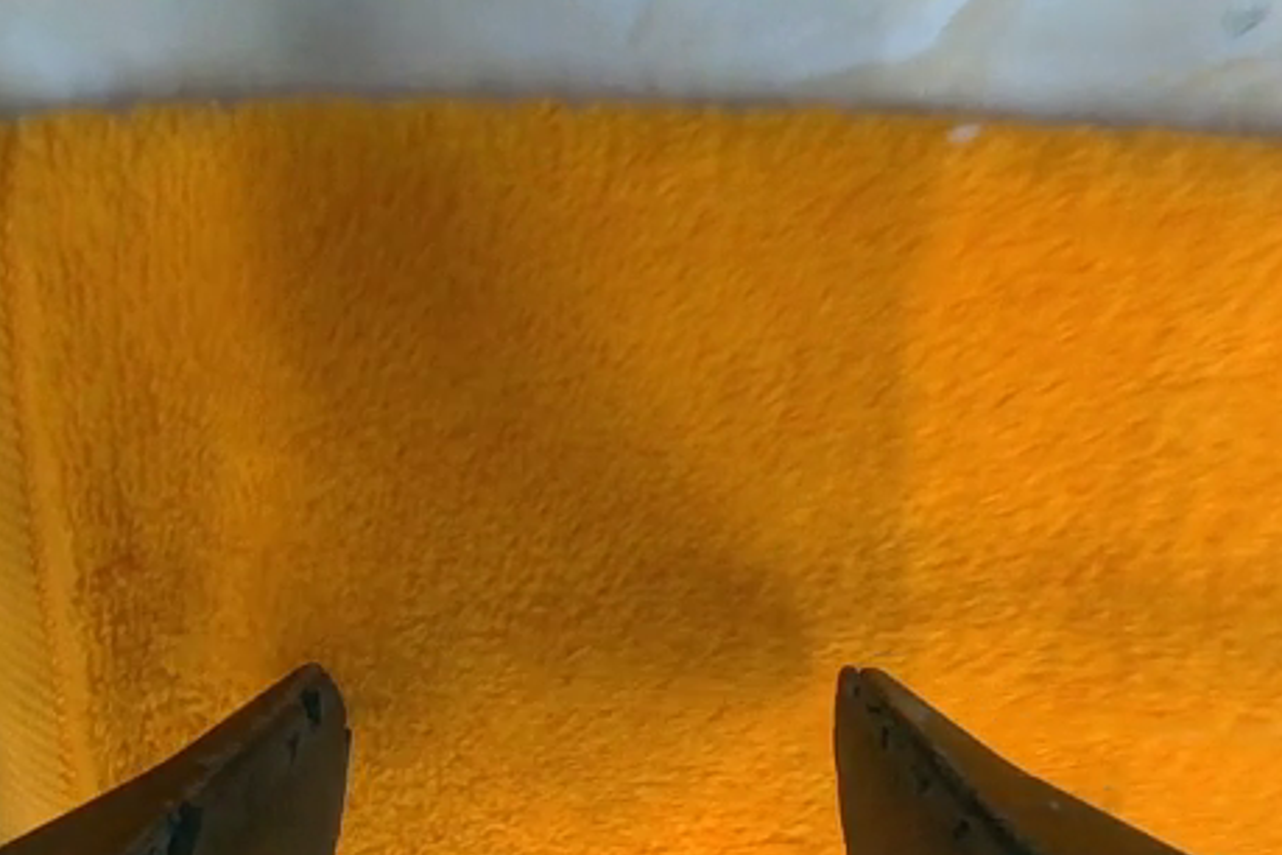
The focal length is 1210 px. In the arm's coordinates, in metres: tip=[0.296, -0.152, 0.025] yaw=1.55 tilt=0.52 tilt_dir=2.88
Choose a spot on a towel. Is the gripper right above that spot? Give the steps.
Towel: at (579, 417)
Going straight down, the gripper lands at: (577, 669)
Gap right in the picture ≈ -0.001 m
Gap up in the picture ≈ 0.034 m
Picture right, in the arm's axes = (cos(yaw), sin(yaw)) = (cos(1.55), sin(1.55)) = (0.021, 1.000)
Picture up, in the arm's axes = (-sin(yaw), cos(yaw)) = (-1.000, 0.021)
Move = gap right · picture right + gap up · picture up = -0.001 · (0.021, 1.000) + 0.034 · (-1.000, 0.021) = (-0.034, 0.000) m
New position = tip + move = (0.296, -0.152) + (-0.034, 0.000) = (0.262, -0.152) m
Length of the move = √((-0.034)² + 0.000²) = 0.034 m
Lined up (within 0.02 m)? 0.034 ≥ 0.02, so no
